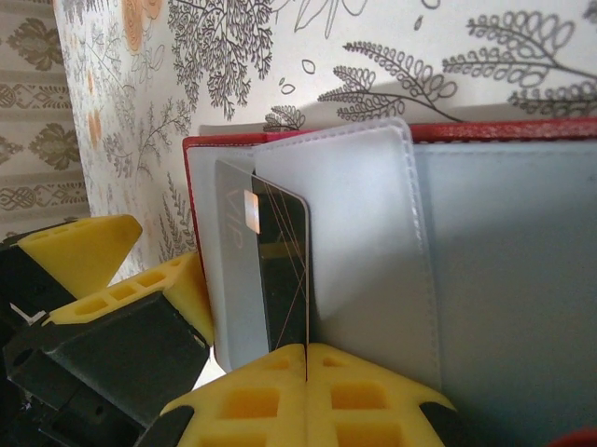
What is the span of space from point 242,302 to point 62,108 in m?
0.564

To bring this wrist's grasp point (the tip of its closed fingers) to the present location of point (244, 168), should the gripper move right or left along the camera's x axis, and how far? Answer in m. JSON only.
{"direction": "left", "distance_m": 0.019}

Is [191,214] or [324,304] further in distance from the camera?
[191,214]

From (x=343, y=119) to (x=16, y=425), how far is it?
5.83 inches

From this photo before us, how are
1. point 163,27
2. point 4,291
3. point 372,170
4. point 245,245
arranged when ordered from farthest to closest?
point 4,291, point 163,27, point 245,245, point 372,170

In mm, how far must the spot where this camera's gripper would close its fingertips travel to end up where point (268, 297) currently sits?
27

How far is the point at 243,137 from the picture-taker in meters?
0.116

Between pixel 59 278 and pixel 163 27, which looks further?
pixel 59 278

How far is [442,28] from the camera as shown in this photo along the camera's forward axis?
61 mm

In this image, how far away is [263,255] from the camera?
0.112 metres

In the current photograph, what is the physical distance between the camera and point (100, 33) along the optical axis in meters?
0.269

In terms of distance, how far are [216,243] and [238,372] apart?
7.1cm

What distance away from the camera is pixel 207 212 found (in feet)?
0.469

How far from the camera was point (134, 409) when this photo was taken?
0.422 feet

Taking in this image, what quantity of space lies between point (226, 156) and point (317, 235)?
0.164 feet

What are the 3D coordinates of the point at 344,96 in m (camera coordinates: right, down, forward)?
(0.010, -0.029, 0.082)

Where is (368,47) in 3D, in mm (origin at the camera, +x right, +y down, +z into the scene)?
(14, -36, 74)

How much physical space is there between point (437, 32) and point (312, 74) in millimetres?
35

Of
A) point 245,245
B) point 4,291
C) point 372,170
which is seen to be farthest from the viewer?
point 4,291

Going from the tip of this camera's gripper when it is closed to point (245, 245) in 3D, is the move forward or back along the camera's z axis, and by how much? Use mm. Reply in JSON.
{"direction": "forward", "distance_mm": 27}

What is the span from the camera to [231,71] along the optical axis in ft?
0.399

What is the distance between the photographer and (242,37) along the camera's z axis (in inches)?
4.41

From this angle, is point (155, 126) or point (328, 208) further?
point (155, 126)

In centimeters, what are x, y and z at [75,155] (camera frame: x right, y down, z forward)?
(-34.7, -10.3, 55.4)

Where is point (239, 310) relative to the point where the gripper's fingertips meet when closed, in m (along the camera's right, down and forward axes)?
(-0.024, -0.004, 0.038)

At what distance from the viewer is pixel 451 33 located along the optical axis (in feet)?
0.197

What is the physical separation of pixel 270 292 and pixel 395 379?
0.051 m
